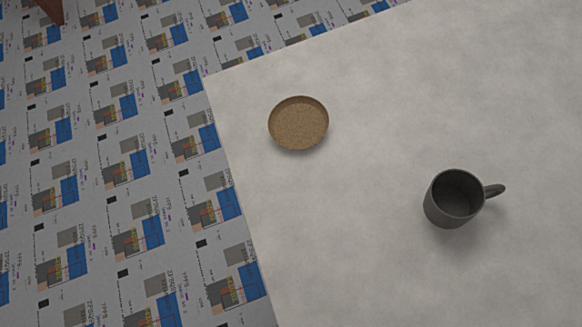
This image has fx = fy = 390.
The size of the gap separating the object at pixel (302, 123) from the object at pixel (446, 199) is 195 millimetres.
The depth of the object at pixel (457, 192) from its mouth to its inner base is 66 millimetres.
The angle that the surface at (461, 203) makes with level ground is 0 deg.
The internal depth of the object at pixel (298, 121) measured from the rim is 13 millimetres.
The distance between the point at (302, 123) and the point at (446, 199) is 278 millimetres.
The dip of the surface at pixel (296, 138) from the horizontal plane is 0 deg.
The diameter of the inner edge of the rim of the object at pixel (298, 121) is 109 millimetres.
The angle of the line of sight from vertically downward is 25 deg.
